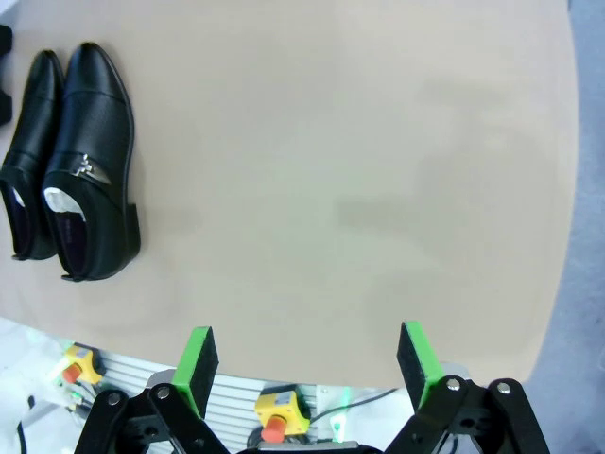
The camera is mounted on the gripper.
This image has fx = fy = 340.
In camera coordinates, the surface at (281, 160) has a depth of 32.7 centimetres.
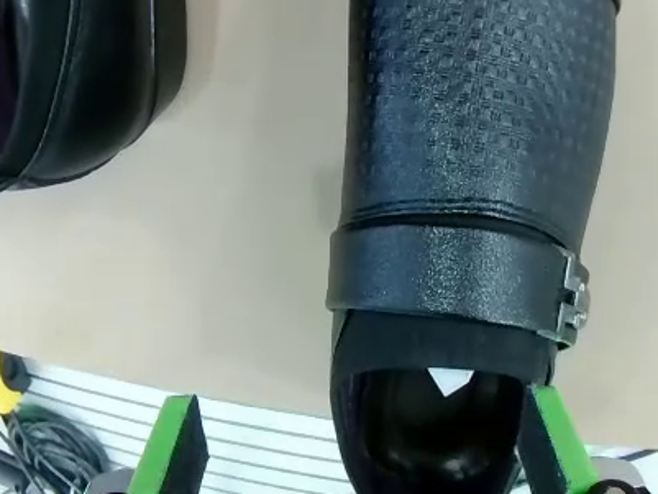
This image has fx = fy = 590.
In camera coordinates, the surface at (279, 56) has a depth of 21.0 centimetres.
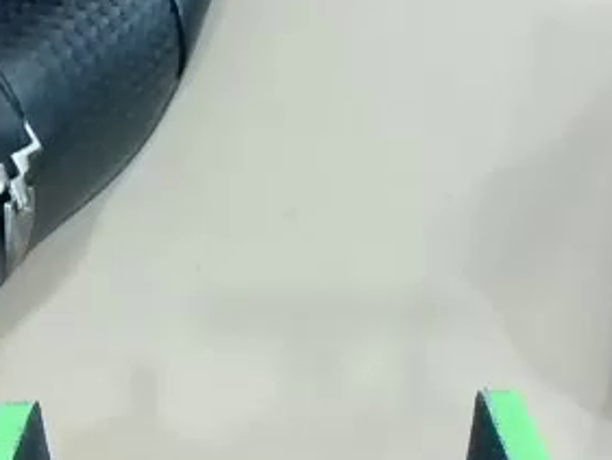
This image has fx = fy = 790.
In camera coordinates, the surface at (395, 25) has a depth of 29.6 centimetres.
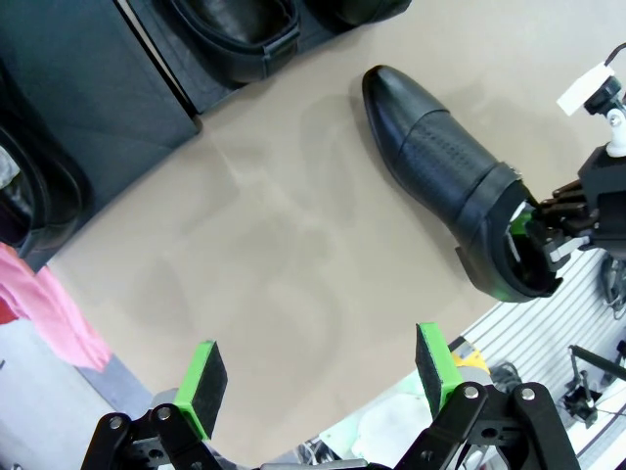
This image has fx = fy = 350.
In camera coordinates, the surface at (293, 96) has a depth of 33.6 centimetres.
